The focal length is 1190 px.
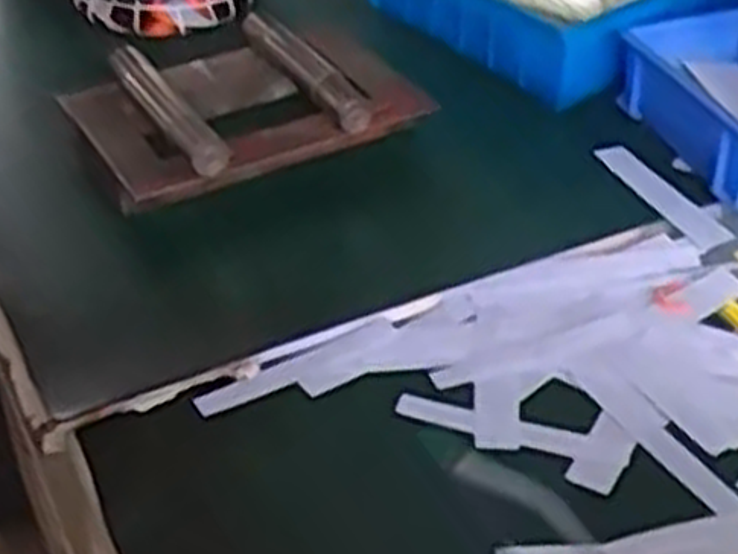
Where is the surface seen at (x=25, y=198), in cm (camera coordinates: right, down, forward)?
(-20.8, -4.8, 71.3)

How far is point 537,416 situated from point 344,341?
103 millimetres

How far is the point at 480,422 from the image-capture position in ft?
1.90

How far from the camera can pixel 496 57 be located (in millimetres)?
808

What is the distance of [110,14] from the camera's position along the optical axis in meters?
0.88

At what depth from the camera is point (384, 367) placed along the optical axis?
60.2 centimetres

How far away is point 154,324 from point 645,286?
0.26 m

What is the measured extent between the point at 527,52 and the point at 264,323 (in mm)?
294

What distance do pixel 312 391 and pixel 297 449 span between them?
0.03 metres

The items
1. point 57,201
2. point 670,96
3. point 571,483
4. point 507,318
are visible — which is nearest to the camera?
point 571,483

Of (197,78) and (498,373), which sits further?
(197,78)

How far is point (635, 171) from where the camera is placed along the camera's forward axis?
28.82 inches

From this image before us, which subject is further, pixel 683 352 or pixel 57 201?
pixel 57 201

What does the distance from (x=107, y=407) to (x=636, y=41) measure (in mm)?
419

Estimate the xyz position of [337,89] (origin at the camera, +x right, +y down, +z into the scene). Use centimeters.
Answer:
(-1.9, -11.4, 71.6)

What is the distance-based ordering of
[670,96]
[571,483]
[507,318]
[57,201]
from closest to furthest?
[571,483], [507,318], [57,201], [670,96]

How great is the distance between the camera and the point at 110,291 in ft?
2.11

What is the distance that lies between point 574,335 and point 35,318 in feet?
0.94

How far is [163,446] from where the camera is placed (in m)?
0.58

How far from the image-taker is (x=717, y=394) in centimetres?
59.3

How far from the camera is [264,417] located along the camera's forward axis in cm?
58.7

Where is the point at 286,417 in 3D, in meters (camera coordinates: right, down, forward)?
(-0.040, 0.069, 0.587)
